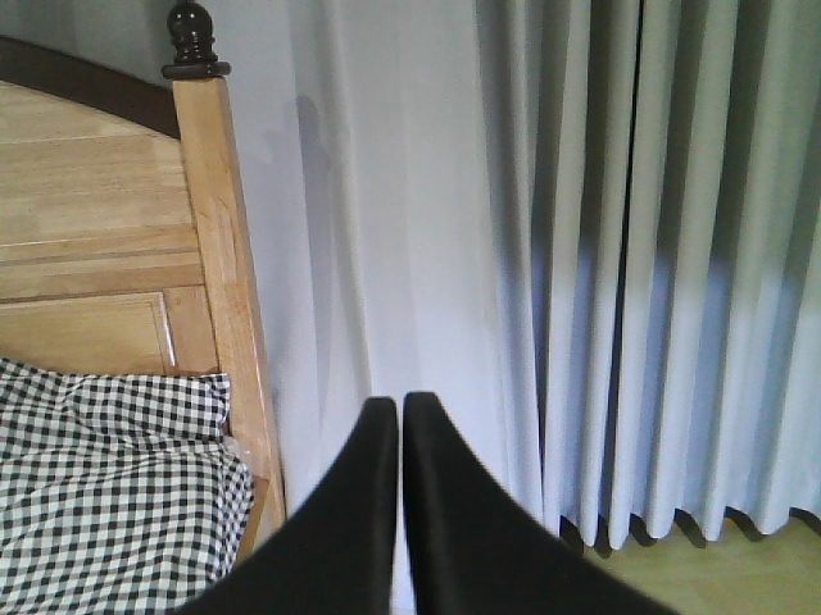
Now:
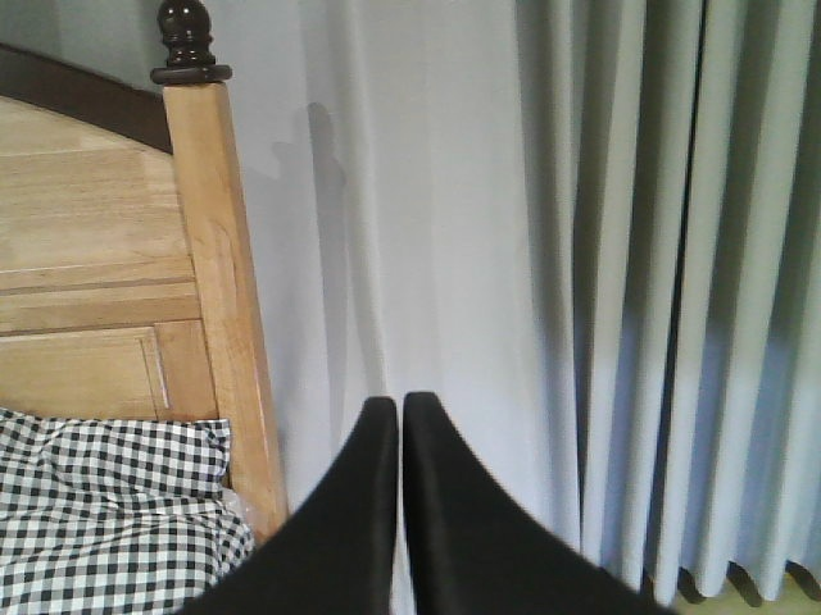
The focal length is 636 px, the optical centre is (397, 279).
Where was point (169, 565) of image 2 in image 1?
[182, 488]
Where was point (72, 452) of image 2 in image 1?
[92, 402]
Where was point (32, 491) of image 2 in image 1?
[59, 432]
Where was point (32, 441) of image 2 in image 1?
[56, 392]
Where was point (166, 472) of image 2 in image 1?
[174, 418]
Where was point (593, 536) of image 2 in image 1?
[553, 482]
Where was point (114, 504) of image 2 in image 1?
[130, 444]
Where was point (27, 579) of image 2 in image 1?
[61, 499]
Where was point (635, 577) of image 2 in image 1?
[592, 523]
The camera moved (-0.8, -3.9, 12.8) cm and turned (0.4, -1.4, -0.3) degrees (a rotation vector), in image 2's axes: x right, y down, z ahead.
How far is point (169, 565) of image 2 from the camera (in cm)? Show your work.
In image 1: (182, 488)
Lens distortion: small
Corrected for the turn = (182, 488) rotated by (-0.4, 1.4, 0.3) degrees = (198, 490)
Parallax in y = 490 - 565 = -75 px
Pixels from centre = 490 - 279 = 211 px
Depth = (focal length × move down - pixels from centre × move ahead) / parallax = (636 × (-3.9) - 211 × 12.8) / (-75) = (-2480.4 - 2700.8) / (-75) = -5181.2 / (-75) = 69.1 cm
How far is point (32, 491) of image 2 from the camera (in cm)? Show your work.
In image 1: (59, 432)
Lens distortion: small
Corrected for the turn = (59, 432) rotated by (-0.4, 1.4, 0.3) degrees = (77, 433)
Parallax in y = 433 - 491 = -58 px
Pixels from centre = 433 - 279 = 154 px
Depth = (focal length × move down - pixels from centre × move ahead) / parallax = (636 × (-3.9) - 154 × 12.8) / (-58) = (-2480.4 - 1971.2) / (-58) = -4451.6 / (-58) = 76.8 cm
